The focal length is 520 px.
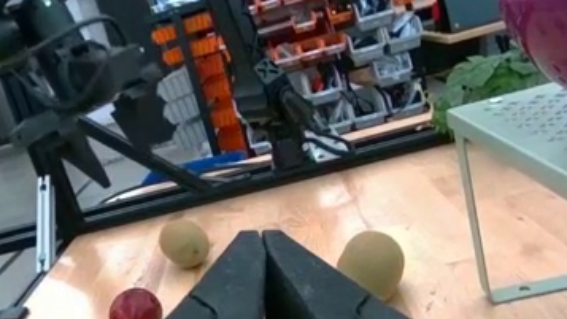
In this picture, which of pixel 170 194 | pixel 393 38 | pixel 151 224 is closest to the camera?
pixel 151 224

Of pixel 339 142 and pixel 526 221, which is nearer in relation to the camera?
pixel 526 221

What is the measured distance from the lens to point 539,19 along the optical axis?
0.256 metres

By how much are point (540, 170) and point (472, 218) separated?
0.138 meters

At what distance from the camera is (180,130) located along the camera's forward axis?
300.2 centimetres

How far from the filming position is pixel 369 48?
2322 mm

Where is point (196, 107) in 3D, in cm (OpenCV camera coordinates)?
(-50.9, -30.0, 291.8)

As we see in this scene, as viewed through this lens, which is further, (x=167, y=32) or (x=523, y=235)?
(x=167, y=32)

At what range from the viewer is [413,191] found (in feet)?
2.095

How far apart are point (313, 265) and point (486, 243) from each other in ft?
1.441

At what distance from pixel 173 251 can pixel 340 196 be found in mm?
231

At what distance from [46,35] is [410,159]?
0.504m

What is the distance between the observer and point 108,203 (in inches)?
33.17

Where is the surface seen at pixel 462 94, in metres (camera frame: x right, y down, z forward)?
(0.215, -0.079, 0.666)

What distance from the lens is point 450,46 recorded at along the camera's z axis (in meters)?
2.464

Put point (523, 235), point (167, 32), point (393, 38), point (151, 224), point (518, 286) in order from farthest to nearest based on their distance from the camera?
point (167, 32), point (393, 38), point (151, 224), point (523, 235), point (518, 286)

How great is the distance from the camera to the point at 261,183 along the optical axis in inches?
30.62

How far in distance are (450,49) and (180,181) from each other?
2.005 m

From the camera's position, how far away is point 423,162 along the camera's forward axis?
72.6cm

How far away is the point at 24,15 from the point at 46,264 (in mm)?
363

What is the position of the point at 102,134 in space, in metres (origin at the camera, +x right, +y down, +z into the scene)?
(-0.267, -0.037, 0.726)

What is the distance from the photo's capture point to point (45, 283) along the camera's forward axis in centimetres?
63.5

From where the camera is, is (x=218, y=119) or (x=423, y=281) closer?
(x=423, y=281)
